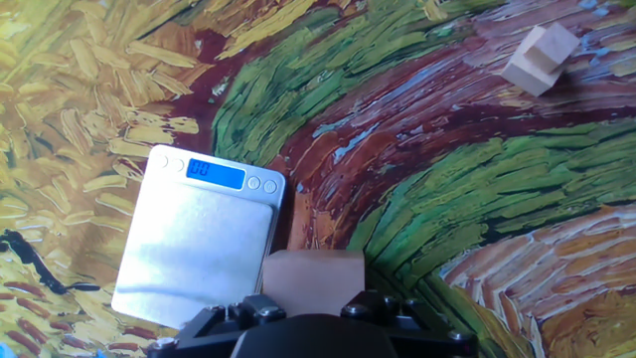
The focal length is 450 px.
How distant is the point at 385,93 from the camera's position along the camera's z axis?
322 mm

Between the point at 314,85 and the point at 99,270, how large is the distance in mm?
212

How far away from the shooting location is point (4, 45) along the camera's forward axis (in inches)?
14.31

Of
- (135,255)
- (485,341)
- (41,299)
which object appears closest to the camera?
(485,341)

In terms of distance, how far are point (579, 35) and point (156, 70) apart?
0.31 m

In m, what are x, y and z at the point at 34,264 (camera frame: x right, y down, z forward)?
(-0.220, 0.069, 0.346)

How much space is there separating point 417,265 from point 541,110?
13.5 cm

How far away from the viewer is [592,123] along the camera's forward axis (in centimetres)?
30.3

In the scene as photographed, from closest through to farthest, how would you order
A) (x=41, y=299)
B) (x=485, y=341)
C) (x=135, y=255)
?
(x=485, y=341) → (x=135, y=255) → (x=41, y=299)

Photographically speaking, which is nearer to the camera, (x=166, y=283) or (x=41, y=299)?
(x=166, y=283)

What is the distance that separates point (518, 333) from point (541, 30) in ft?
0.64

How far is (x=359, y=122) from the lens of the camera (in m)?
0.32

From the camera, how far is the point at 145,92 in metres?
0.34

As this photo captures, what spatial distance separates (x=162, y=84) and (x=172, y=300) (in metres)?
0.16

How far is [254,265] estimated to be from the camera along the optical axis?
0.31 meters

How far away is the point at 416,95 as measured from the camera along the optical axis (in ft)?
1.05

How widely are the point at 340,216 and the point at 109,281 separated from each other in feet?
0.59

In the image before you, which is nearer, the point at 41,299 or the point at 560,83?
the point at 560,83

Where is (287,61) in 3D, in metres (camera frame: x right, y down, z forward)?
(-0.025, -0.084, 0.334)

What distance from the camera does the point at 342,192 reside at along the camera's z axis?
320mm

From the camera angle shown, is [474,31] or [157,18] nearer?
[474,31]

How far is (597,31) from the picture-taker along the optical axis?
307mm

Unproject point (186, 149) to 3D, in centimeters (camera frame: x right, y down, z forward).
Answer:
(-10.1, -1.9, 33.8)
